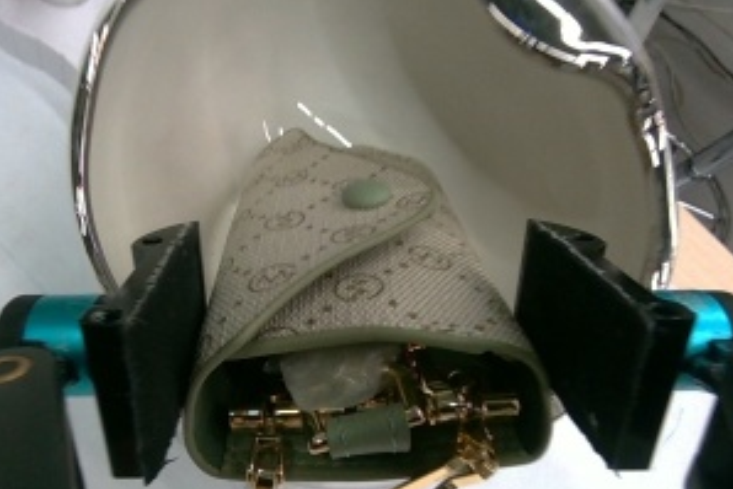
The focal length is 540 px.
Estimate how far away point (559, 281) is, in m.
0.090
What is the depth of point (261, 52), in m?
0.140
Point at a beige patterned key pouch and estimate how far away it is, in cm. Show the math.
Location: (352, 291)
Opposite edges: (210, 305), (505, 305)
Apparent size = 505 - 210 = 295 px
True size ≈ 5.2 cm
Distance = focal length × true size / apparent size = 540 × 5.2 / 295 = 9.5 cm
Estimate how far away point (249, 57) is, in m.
0.139
